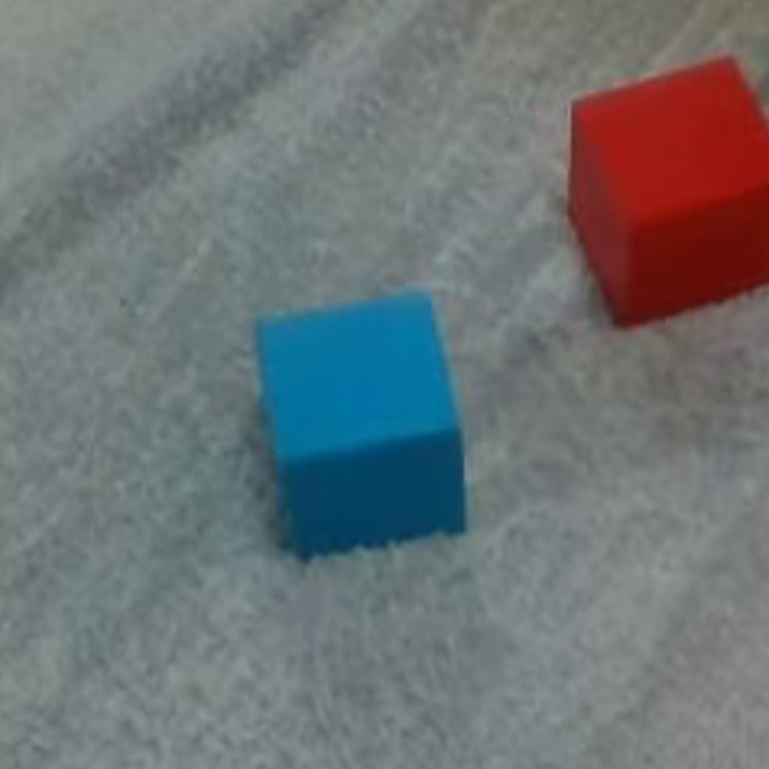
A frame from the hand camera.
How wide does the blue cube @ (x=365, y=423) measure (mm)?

It's about 38 mm across.

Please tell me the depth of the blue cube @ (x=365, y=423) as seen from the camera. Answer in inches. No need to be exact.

Estimated at 15 in.

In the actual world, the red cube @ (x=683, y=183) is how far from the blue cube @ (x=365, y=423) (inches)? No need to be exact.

Close to 3 in.

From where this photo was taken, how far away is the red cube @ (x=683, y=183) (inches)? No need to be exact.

It's 16 in away.

